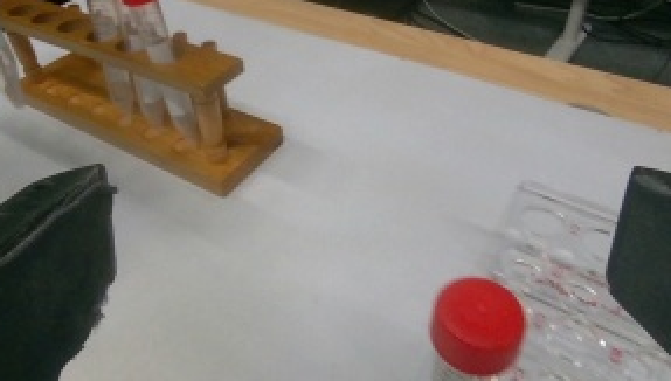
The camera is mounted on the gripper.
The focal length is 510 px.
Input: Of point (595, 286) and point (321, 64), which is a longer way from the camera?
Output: I think point (321, 64).
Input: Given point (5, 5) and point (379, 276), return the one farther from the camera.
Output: Probably point (5, 5).
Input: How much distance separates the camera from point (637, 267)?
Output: Around 0.086 m.
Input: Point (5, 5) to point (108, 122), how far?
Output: That's roughly 0.119 m.
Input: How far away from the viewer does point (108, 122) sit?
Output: Its depth is about 0.369 m.
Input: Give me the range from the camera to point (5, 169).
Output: Point (5, 169) sits about 0.355 m away.
